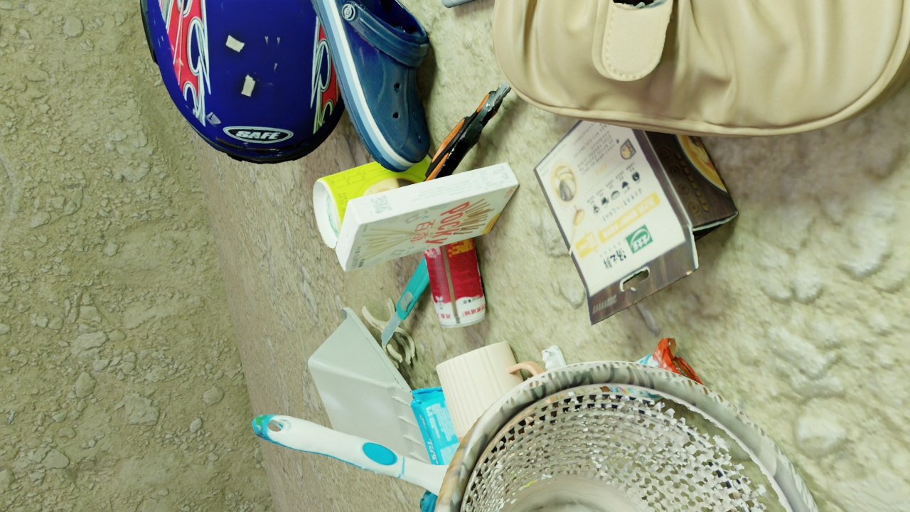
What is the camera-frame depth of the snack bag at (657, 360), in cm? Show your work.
Opposite edges: (601, 390), (676, 341)
True size parallel to the image plane ~ 6.5 cm
Apparent size = sqrt((676 - 601)**2 + (390 - 341)**2) = 90 px
Focal length ~ 650 px
Depth = focal length * true size / apparent size = 650 * 6.5 / 90 = 46.9 cm
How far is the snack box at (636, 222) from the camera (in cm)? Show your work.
Opposite edges: (582, 120), (666, 287)
True size parallel to the image plane ~ 12.3 cm
Apparent size = sqrt((666 - 582)**2 + (287 - 120)**2) = 187 px
Depth = focal length * true size / apparent size = 650 * 12.3 / 187 = 42.8 cm
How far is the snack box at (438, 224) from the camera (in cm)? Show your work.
Opposite edges: (338, 239), (516, 189)
True size parallel to the image plane ~ 16.5 cm
Apparent size = sqrt((516 - 338)**2 + (239 - 189)**2) = 185 px
Depth = focal length * true size / apparent size = 650 * 16.5 / 185 = 58.0 cm
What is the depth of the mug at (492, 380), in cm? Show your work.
Opposite edges: (451, 423), (557, 346)
True size parallel to the image plane ~ 12.8 cm
Apparent size = sqrt((557 - 451)**2 + (423 - 346)**2) = 131 px
Depth = focal length * true size / apparent size = 650 * 12.8 / 131 = 63.5 cm
